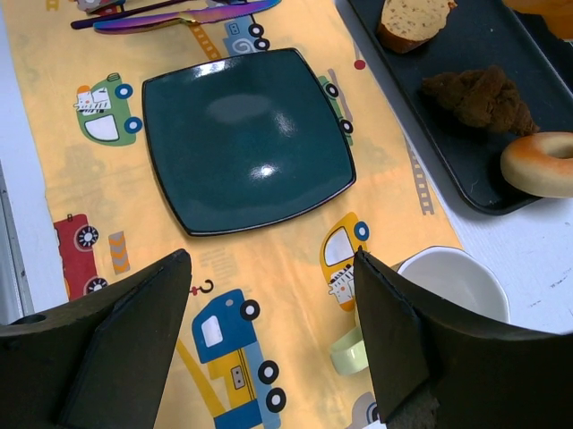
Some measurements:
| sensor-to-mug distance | 25.1 cm |
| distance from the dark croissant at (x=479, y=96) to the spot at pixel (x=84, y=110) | 39.9 cm |
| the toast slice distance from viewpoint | 40.5 cm |
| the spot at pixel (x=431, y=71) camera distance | 41.3 cm |
